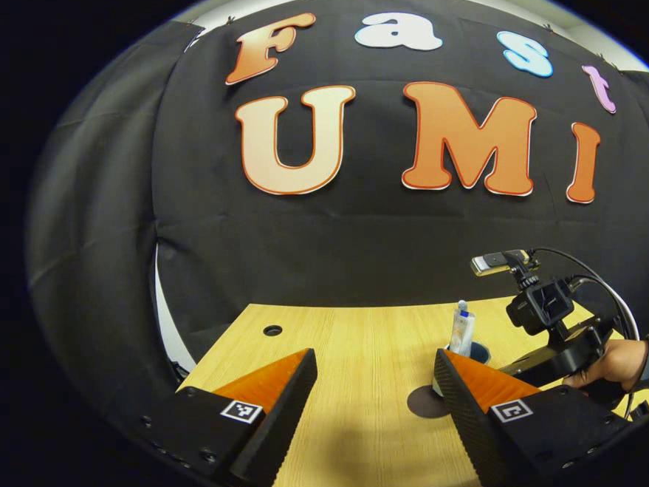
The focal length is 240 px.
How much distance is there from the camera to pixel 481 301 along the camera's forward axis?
0.65m

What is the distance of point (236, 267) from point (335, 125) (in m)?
0.57

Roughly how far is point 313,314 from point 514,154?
0.81 meters

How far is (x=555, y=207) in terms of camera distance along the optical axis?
0.45m

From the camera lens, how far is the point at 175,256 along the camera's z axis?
2.472ft

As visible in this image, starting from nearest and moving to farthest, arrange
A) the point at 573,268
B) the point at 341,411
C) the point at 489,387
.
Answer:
1. the point at 489,387
2. the point at 341,411
3. the point at 573,268

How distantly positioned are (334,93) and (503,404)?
670 millimetres

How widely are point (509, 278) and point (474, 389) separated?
74.9 cm

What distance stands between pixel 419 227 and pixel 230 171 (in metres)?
0.57

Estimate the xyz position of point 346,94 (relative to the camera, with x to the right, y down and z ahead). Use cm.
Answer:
(3.1, -42.3, 47.8)

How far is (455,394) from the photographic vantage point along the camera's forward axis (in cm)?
8.4

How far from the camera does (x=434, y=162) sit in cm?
49.9

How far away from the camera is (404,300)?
698mm

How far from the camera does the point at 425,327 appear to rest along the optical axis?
1.941ft

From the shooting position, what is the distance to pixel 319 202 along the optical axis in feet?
2.01

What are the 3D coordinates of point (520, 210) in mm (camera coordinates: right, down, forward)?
(552, -112, 492)

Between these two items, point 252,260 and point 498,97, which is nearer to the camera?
point 498,97

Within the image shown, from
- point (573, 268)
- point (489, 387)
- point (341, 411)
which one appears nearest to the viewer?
point (489, 387)

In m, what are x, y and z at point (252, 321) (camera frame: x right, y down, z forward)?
(-0.242, 0.279, 0.695)

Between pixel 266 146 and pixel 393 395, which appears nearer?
pixel 393 395

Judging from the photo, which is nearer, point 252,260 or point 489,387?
point 489,387

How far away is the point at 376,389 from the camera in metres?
0.39

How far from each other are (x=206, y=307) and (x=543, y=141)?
4.322 ft
